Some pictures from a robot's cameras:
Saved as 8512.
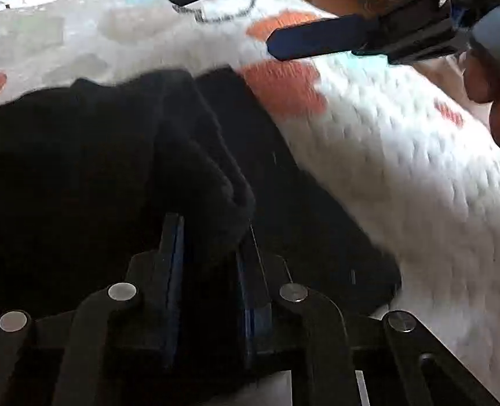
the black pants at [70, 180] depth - 130 millimeters
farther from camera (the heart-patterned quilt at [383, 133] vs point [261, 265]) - the heart-patterned quilt at [383, 133]
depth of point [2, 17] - 406 millimeters
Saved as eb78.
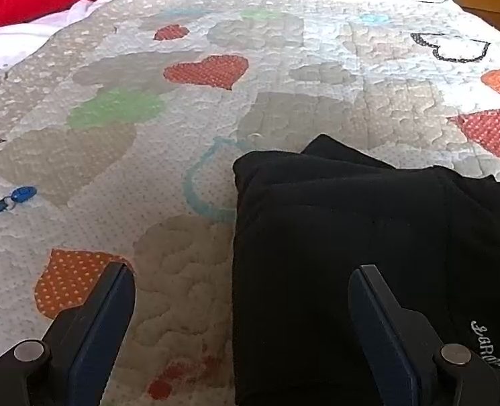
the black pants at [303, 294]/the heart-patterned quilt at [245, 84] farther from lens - the heart-patterned quilt
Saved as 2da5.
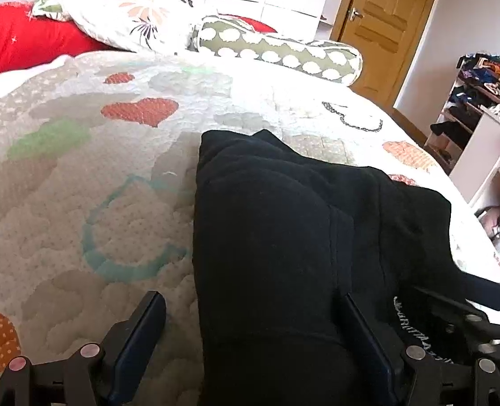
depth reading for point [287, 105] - 384 millimeters
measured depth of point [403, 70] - 2483 millimeters
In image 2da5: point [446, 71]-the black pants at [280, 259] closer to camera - the black pants at [280, 259]
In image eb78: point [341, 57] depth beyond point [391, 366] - 368 millimeters
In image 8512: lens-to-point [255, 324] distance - 74 millimeters
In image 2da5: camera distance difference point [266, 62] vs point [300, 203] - 450 millimeters
